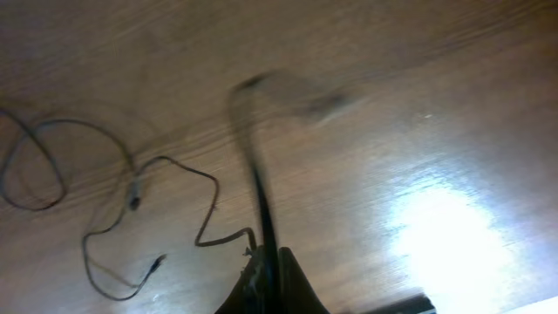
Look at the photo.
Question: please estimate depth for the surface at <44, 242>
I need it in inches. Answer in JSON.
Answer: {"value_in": 16.6}

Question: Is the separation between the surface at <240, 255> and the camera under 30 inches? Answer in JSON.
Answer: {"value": true}

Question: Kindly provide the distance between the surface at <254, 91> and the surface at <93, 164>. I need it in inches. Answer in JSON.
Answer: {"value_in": 9.8}

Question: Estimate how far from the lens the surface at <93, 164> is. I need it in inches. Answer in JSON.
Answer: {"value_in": 15.5}

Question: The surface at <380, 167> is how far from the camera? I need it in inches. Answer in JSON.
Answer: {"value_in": 14.7}

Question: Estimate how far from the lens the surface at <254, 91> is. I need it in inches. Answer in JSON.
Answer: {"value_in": 14.3}

